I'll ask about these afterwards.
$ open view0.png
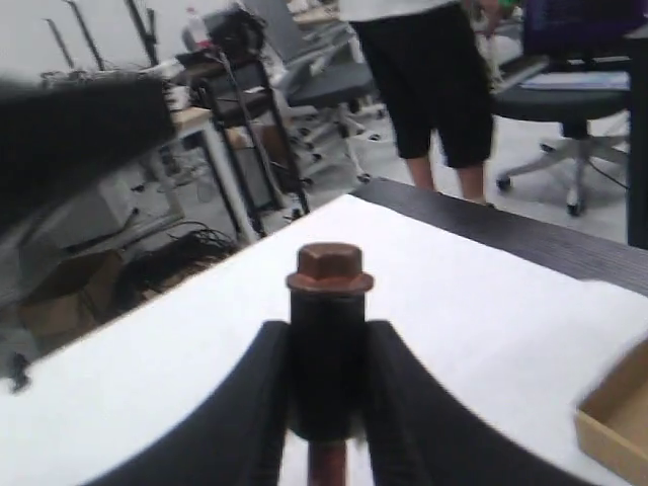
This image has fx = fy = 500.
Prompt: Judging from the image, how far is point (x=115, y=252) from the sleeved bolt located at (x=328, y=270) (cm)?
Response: 223.2 cm.

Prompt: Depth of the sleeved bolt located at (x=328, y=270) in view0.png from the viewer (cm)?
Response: 10.8 cm.

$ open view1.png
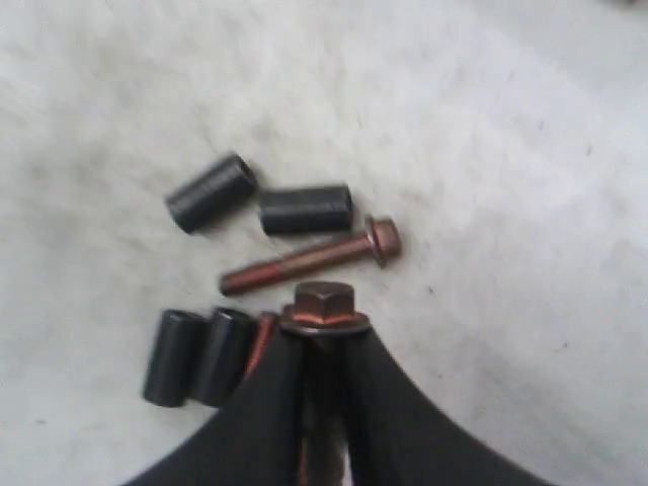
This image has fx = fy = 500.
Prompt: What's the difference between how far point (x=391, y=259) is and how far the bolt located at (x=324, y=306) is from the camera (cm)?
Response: 8.7 cm.

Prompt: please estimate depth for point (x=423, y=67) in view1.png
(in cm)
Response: 19.3 cm.

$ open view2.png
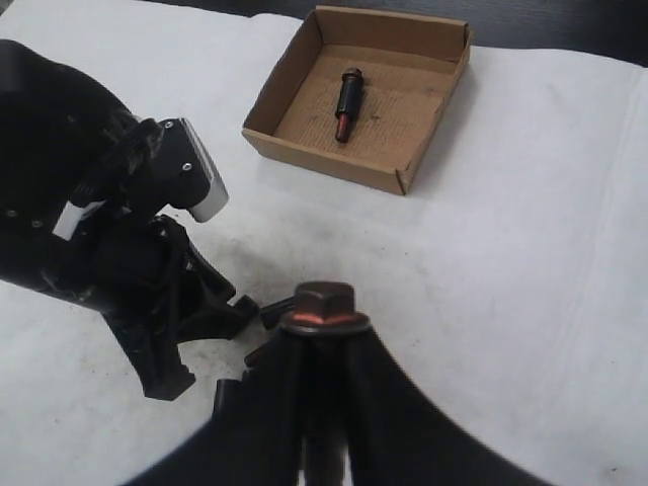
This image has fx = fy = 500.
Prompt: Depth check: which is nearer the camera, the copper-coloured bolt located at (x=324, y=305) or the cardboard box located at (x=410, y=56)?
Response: The copper-coloured bolt.

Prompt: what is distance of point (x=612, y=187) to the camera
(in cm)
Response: 36.4 cm.

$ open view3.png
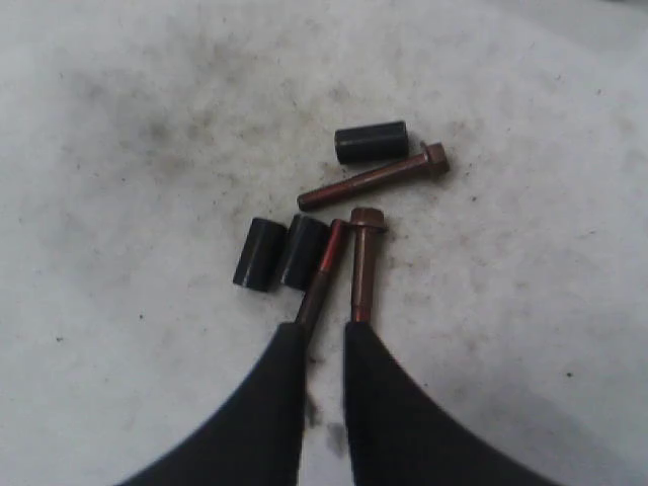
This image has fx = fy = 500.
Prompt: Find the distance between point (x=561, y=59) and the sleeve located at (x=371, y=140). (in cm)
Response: 9.9 cm.

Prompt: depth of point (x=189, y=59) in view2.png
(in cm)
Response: 55.8 cm.

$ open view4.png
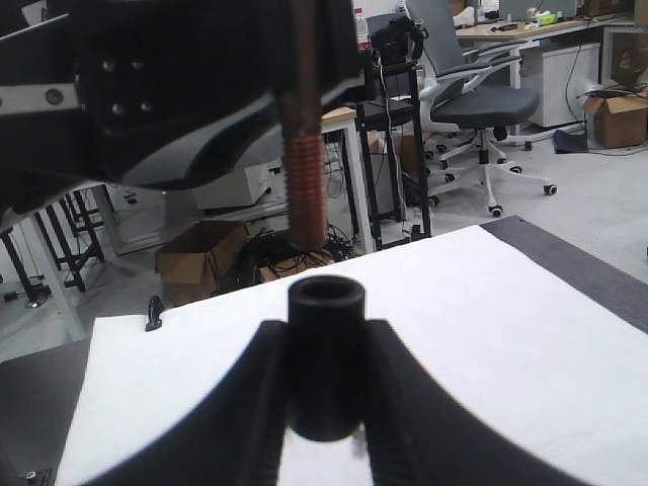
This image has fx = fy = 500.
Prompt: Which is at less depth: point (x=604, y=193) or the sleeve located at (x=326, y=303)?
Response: The sleeve located at (x=326, y=303).

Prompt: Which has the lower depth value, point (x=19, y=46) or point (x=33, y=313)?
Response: Point (x=19, y=46).

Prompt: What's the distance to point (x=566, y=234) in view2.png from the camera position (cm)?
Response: 35.8 cm.

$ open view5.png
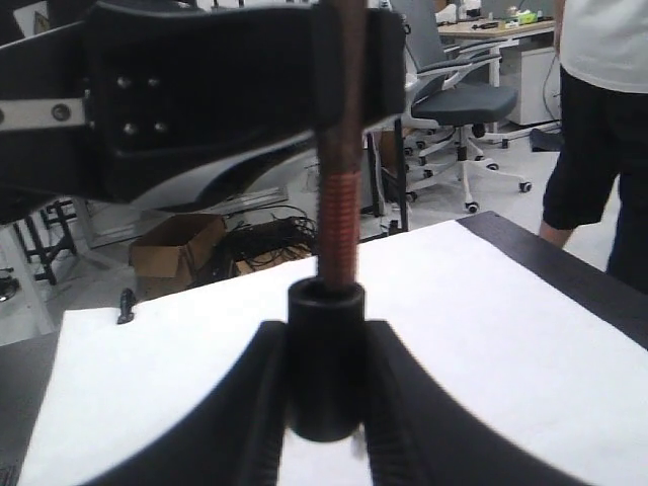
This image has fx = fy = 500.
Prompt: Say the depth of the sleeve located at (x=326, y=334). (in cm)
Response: 10.4 cm.

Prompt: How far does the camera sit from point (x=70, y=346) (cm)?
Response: 64.1 cm.

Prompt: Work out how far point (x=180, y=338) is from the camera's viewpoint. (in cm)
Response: 62.0 cm.

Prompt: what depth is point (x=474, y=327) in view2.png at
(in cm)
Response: 34.8 cm.

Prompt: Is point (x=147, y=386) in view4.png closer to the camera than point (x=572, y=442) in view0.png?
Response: No.

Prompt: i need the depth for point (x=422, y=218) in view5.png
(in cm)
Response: 252.9 cm.

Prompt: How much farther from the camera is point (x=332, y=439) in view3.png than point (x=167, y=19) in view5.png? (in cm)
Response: 10.3 cm.

